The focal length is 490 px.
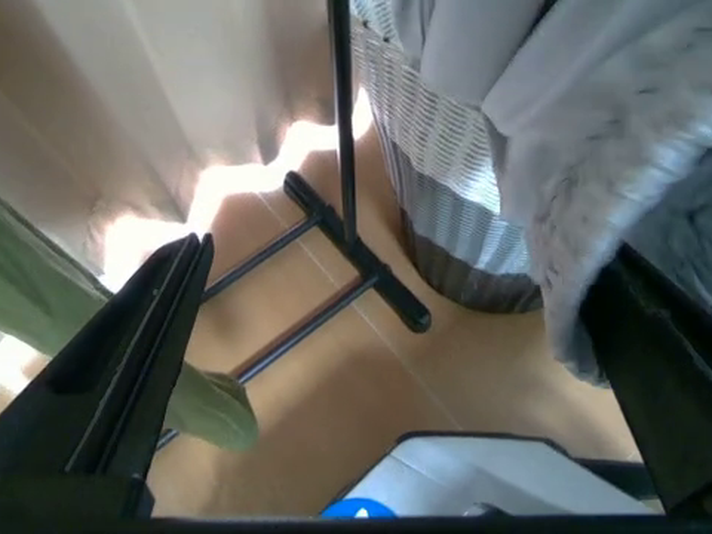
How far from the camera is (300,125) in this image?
2.929 feet

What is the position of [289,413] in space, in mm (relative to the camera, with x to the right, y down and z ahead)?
(-112, 240, 790)

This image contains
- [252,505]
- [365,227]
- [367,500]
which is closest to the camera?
[367,500]

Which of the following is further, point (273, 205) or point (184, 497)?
point (273, 205)

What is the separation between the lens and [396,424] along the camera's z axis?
780 mm

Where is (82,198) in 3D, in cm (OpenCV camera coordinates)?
(-42.7, -10.7, 73.8)

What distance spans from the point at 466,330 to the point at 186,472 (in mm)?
515

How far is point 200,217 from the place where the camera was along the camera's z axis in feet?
3.062

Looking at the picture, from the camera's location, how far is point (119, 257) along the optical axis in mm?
890

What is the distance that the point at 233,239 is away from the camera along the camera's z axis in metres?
0.930

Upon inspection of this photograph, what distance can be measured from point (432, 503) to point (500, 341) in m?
0.408

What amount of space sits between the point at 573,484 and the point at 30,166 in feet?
2.513

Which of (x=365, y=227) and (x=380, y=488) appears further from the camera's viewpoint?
(x=365, y=227)

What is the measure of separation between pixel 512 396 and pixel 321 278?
0.388m

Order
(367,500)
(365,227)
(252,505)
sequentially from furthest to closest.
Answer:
(365,227)
(252,505)
(367,500)

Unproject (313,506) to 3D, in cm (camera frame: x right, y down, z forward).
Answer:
(-6.7, 36.3, 72.8)

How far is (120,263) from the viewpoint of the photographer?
88.4cm

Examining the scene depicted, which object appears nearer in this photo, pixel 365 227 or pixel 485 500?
pixel 485 500

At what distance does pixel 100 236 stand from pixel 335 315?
0.428 metres

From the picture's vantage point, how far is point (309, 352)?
0.836 meters

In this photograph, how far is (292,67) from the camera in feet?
2.581

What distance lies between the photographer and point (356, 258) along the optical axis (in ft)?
2.884

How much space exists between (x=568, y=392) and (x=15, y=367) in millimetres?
939
